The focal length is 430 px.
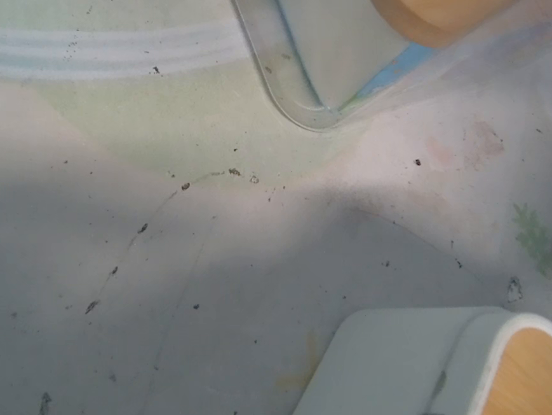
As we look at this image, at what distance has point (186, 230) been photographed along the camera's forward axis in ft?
0.526

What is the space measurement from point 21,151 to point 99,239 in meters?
0.040

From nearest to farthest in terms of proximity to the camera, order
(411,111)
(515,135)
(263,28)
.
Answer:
(263,28) < (411,111) < (515,135)

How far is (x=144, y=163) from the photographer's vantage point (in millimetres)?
158

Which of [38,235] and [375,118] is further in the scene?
[375,118]

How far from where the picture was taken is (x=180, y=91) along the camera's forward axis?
0.168 m

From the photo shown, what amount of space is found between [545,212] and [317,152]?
13.4 cm

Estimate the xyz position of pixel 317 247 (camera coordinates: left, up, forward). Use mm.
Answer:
(-16, -16, 182)

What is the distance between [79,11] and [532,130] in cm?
23.7

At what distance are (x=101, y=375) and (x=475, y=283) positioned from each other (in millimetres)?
168

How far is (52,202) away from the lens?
0.142m

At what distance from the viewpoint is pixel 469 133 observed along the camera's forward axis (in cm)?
23.0

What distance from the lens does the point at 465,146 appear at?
0.227 metres

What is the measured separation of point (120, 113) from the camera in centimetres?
15.7

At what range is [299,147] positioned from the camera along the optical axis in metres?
0.186

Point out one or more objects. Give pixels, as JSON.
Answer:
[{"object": "clear container", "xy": [258, 6]}]

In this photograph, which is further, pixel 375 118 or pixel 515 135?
pixel 515 135

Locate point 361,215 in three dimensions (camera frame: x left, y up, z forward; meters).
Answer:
(-0.036, -0.003, 0.194)
